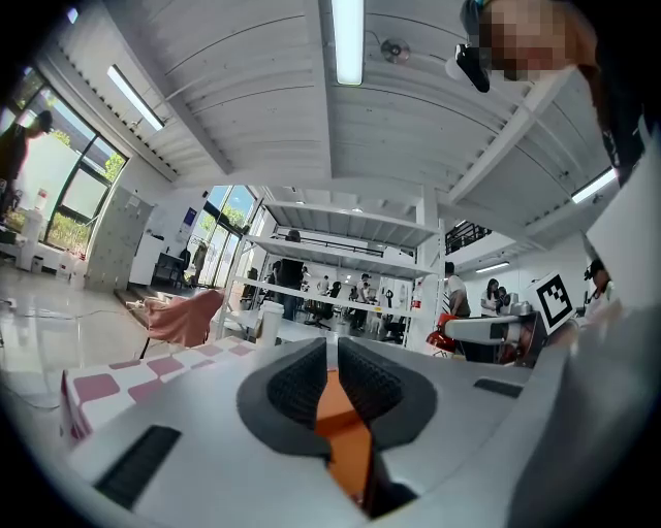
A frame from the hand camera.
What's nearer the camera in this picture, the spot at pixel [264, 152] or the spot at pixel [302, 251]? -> The spot at pixel [302, 251]
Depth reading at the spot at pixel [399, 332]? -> 9.5 feet
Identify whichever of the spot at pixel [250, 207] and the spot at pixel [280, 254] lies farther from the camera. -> The spot at pixel [250, 207]
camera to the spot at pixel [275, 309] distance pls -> 1.7 feet
